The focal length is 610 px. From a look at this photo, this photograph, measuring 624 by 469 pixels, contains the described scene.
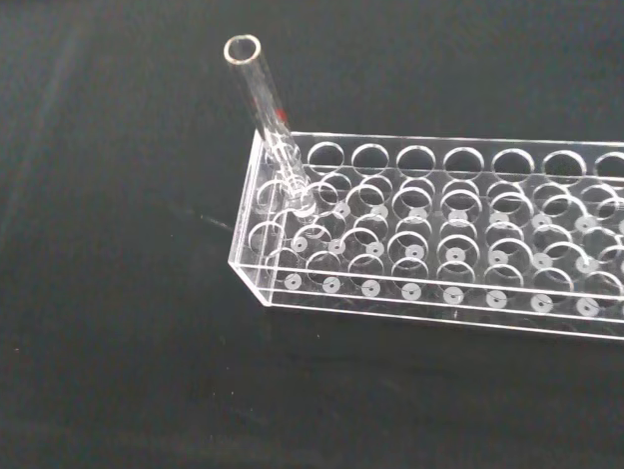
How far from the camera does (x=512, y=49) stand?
0.423 metres

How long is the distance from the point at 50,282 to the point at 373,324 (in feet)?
0.713

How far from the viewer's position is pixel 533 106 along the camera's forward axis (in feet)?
1.318

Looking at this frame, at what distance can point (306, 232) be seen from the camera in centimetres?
38.3

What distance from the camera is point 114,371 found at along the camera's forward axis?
0.376 meters

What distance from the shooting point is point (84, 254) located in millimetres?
415

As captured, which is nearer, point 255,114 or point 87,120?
point 255,114

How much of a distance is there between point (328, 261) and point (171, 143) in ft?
0.503

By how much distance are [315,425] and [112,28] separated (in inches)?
13.94

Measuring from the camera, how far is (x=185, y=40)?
0.479m

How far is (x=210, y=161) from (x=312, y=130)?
7.5cm

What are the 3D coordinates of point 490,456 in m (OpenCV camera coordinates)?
(0.093, 0.116, 0.320)

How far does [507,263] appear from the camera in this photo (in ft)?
1.156

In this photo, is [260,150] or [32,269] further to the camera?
[32,269]

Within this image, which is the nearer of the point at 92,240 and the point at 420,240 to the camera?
the point at 420,240

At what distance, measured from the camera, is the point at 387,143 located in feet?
1.066

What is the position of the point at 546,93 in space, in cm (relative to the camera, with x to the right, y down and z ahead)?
(15.4, -9.3, 40.4)
